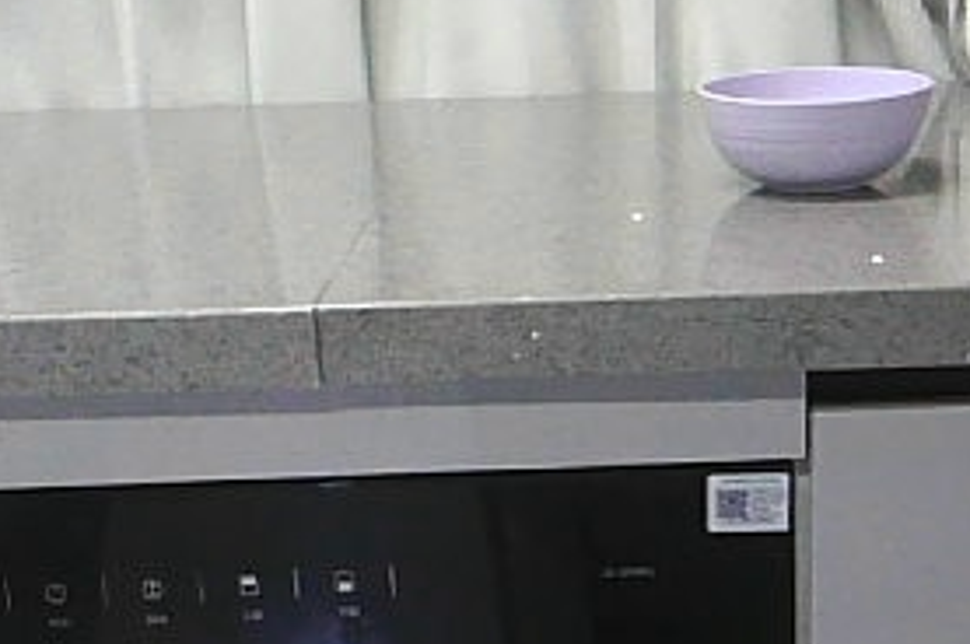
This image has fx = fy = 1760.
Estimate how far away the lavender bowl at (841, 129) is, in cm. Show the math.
True span ≈ 11.6 cm
Opposite edges: (709, 129), (919, 129)
Span in pixels = 919 - 709 = 210 px
Distance from the camera = focal length · true span / span in pixels = 1760 · 11.6 / 210 = 97.2 cm
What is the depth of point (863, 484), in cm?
84.4
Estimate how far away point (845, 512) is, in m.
0.849
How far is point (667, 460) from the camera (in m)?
0.844
